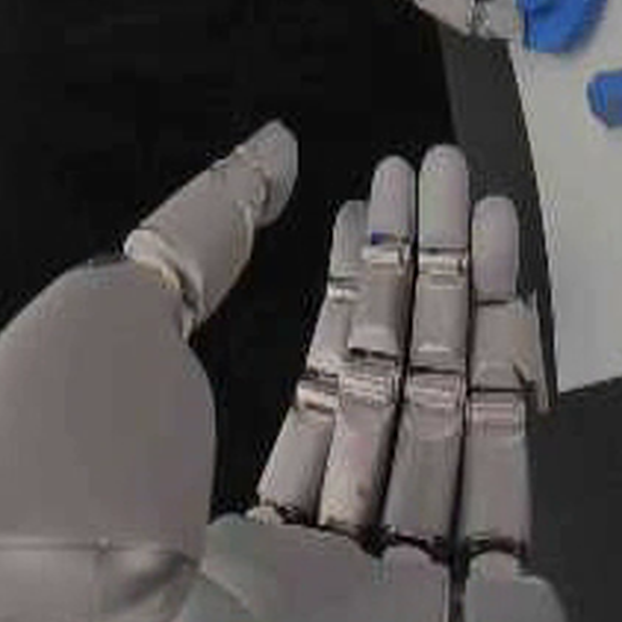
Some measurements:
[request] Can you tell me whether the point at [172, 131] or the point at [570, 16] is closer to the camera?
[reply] Closer: the point at [570, 16]
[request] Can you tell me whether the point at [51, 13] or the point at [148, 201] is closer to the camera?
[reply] Closer: the point at [148, 201]
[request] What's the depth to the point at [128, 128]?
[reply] Around 75.3 cm.
